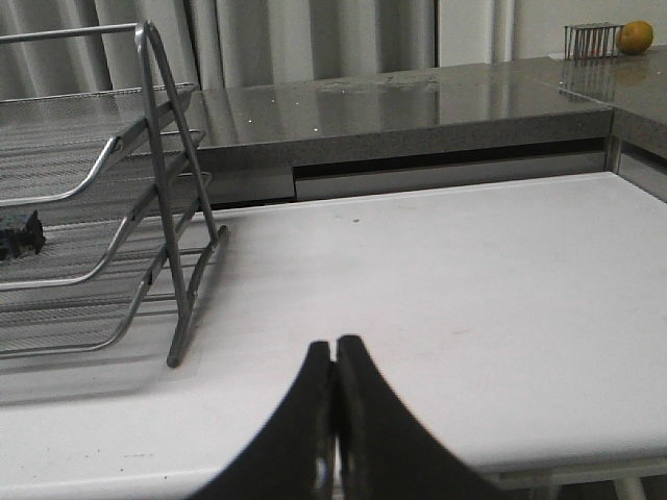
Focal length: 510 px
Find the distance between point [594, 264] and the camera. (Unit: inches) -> Point [594, 264] appears at a camera distance of 20.6 in.
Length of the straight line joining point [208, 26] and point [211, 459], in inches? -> A straight line from point [208, 26] to point [211, 459] would be 44.5 in long.
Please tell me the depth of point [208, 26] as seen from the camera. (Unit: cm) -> The camera is separated from point [208, 26] by 123.8 cm.
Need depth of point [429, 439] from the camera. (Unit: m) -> In camera coordinates, point [429, 439] has a depth of 0.071 m.
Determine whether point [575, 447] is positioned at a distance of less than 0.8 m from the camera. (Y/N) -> Y
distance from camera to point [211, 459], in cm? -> Seen from the camera, point [211, 459] lies at a depth of 34.1 cm.
